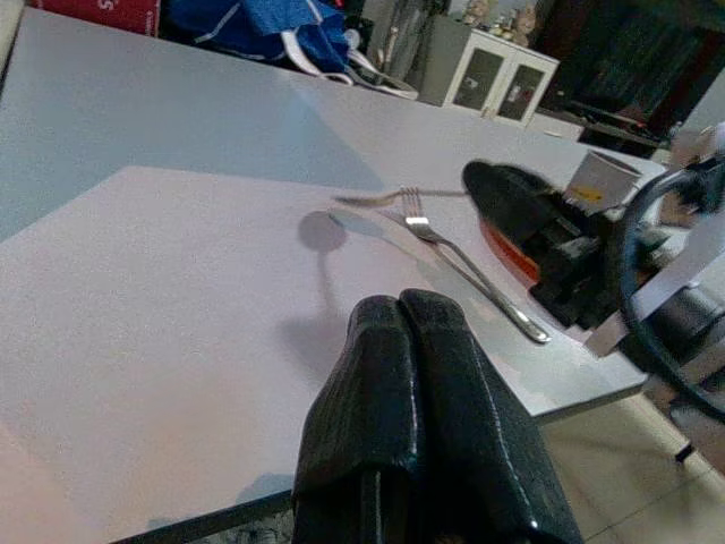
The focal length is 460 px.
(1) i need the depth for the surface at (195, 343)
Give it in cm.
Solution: 22.5 centimetres
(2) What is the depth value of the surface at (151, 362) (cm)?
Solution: 20.8 centimetres
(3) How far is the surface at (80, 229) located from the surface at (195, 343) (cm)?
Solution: 11.3 centimetres
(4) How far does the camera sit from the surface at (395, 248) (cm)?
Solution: 36.8 centimetres
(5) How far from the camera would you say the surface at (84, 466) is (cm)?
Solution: 16.4 centimetres
